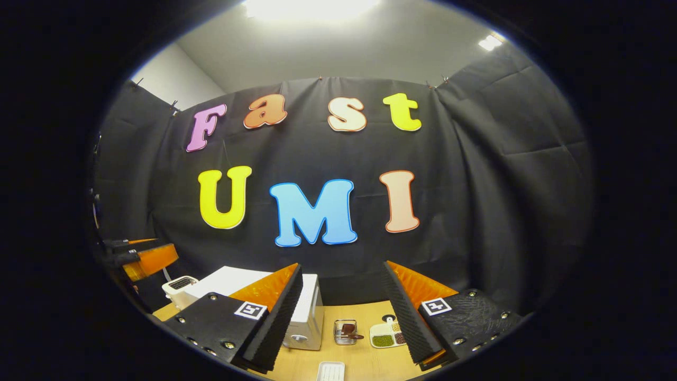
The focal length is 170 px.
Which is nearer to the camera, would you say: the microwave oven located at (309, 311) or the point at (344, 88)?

microwave oven located at (309, 311)

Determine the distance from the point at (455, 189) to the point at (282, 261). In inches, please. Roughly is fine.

35

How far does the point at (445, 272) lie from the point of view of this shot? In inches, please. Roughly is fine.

25

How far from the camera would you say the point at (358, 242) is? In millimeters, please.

673

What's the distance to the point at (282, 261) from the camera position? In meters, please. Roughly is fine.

0.64

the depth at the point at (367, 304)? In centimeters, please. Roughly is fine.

60

